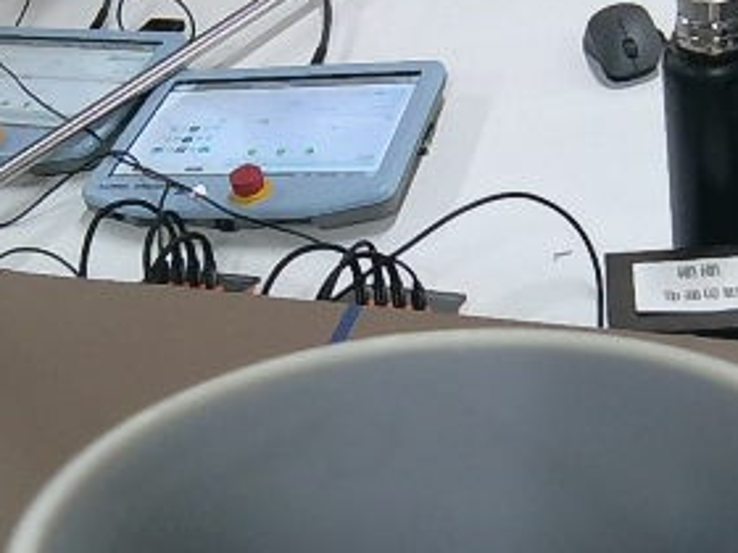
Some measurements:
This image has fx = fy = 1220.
Q1. Depth reading at the spot at pixel (x=3, y=293)?
A1. about 87.0 centimeters

Q2. Checking: how far is the spot at pixel (x=238, y=414) from my camera right now?
A2. about 14.6 centimeters

Q3. Give the range difference of the spot at pixel (x=143, y=356) relative to the spot at pixel (x=560, y=538).
A3. about 63.9 centimeters

Q4. In terms of distance to the camera, which is greater: the spot at pixel (x=38, y=27) or the spot at pixel (x=64, y=298)?
A4. the spot at pixel (x=38, y=27)

Q5. Check: the spot at pixel (x=296, y=164) nearer than 150 centimeters to camera? Write 1 for yes and 0 for no.
A5. 1

Q6. Distance between the spot at pixel (x=143, y=356) and the spot at pixel (x=38, y=27) please
A6. about 68.9 centimeters

Q7. need distance the spot at pixel (x=296, y=164) to the spot at pixel (x=238, y=414)
A7. about 92.0 centimeters

